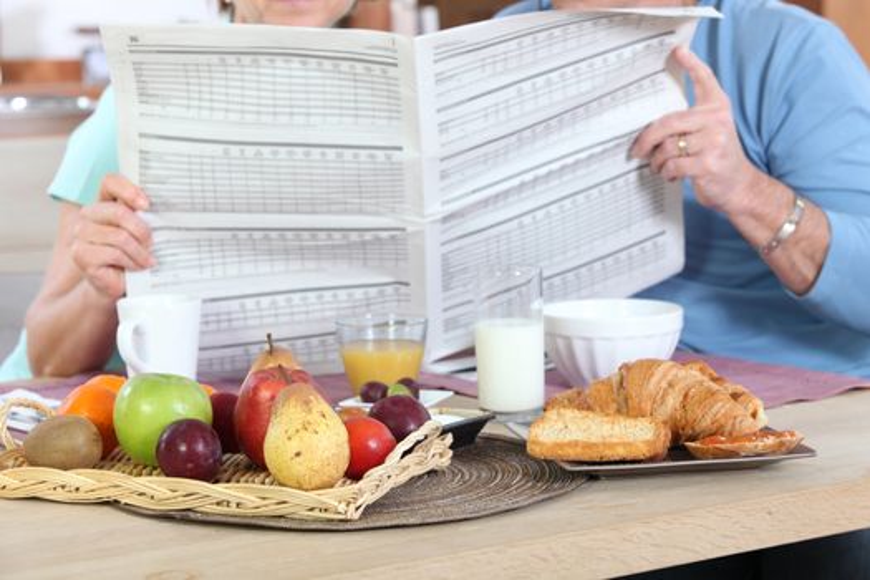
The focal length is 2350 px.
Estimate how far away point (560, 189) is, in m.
2.40
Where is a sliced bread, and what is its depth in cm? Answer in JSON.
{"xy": [595, 436], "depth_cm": 184.1}
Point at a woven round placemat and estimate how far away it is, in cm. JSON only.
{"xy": [436, 491], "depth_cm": 183.2}
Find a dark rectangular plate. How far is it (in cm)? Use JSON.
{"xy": [670, 463], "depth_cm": 182.6}
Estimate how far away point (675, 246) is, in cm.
251.4
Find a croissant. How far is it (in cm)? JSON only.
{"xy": [678, 400], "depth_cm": 191.5}
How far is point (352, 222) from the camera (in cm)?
234.7
